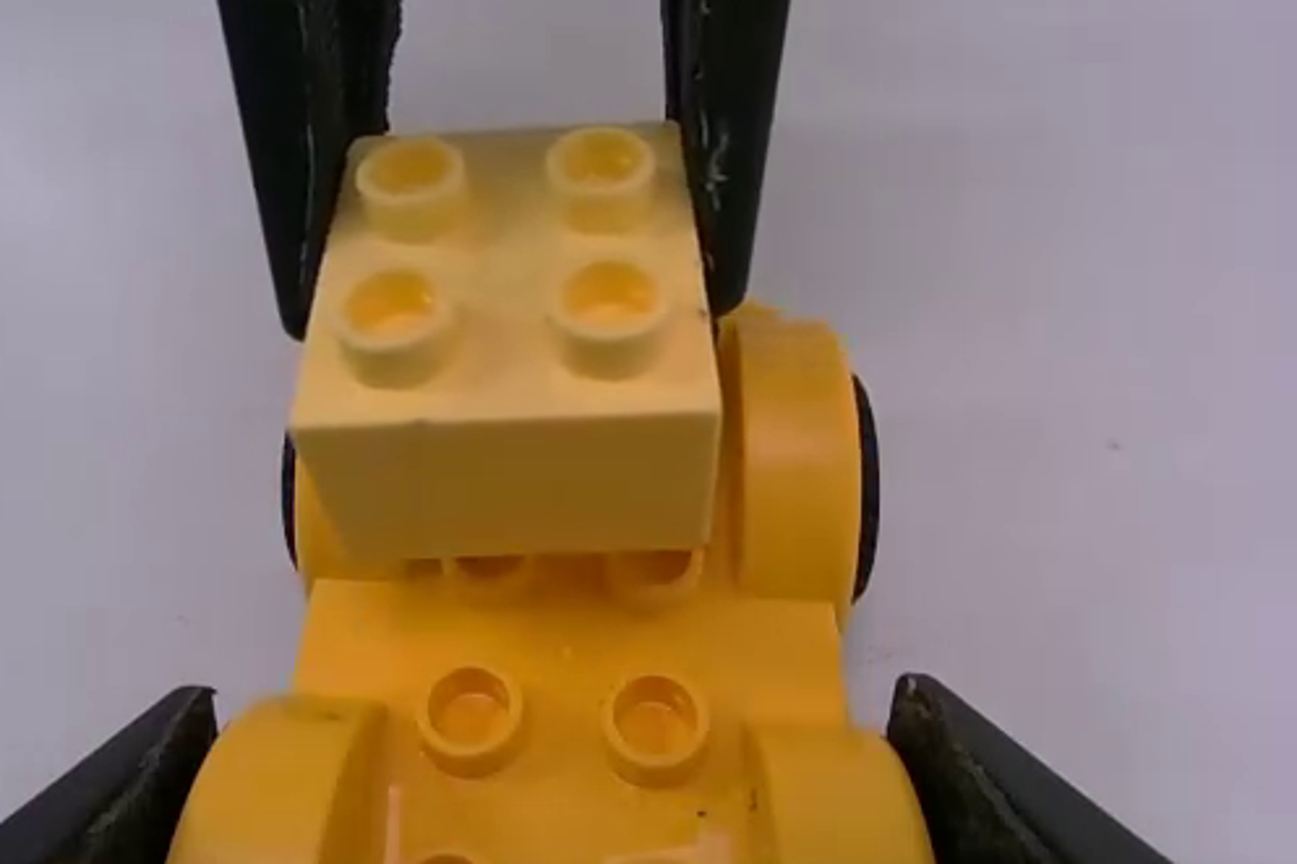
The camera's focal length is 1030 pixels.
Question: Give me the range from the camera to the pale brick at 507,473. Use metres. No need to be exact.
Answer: around 0.09 metres

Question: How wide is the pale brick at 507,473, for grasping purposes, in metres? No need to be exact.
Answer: around 0.03 metres

